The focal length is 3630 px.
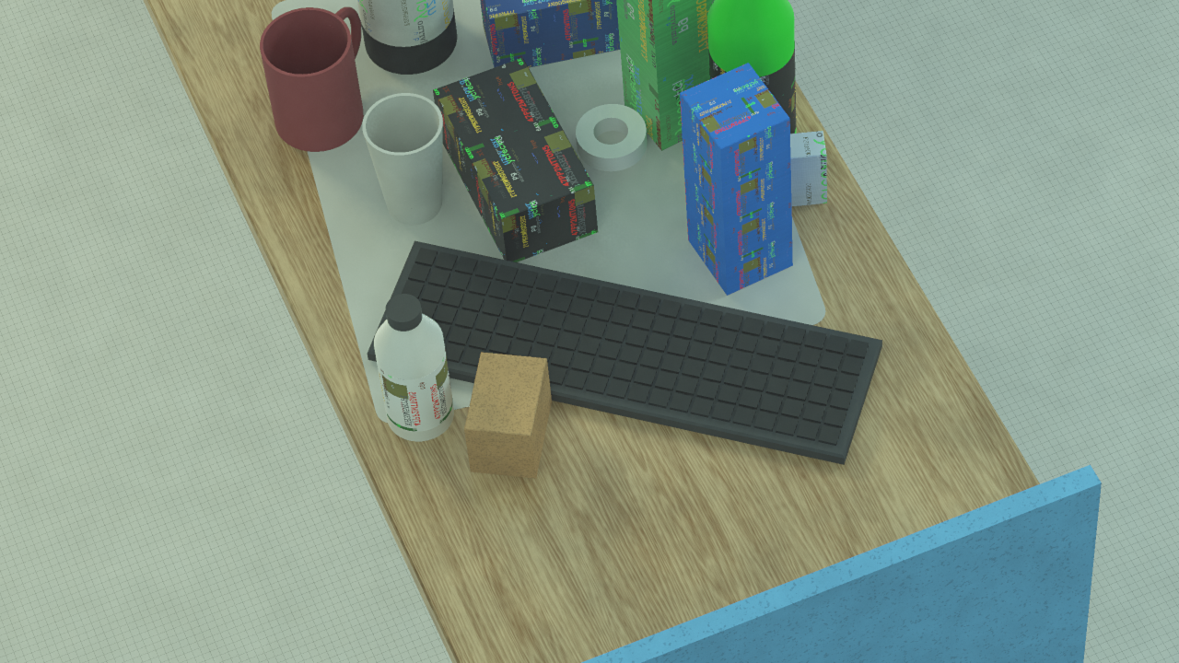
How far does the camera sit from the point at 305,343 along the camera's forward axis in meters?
3.25

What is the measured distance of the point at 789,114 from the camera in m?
3.25

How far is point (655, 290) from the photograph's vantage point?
323.8 cm

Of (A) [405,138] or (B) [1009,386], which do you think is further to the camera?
(B) [1009,386]

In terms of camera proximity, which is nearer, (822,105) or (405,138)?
(405,138)

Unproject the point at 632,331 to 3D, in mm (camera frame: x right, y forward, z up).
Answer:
(38, 3191, 0)

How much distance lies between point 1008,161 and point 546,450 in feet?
4.43

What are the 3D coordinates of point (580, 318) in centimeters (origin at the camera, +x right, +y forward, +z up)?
(-0.8, 320.3, 1.2)

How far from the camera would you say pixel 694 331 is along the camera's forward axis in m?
3.19

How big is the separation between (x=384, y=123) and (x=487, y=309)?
0.645 ft

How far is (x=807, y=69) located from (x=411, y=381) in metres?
1.47

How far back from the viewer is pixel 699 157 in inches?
123.18

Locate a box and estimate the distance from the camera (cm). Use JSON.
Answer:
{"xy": [507, 415], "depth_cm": 308.5}

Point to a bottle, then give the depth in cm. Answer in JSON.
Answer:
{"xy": [414, 371], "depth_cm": 307.2}

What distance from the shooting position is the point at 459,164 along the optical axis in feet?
10.86

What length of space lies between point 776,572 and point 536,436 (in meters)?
0.24

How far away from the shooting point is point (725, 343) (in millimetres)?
3177

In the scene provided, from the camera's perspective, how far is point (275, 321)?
426.1 cm

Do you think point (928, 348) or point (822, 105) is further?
point (822, 105)
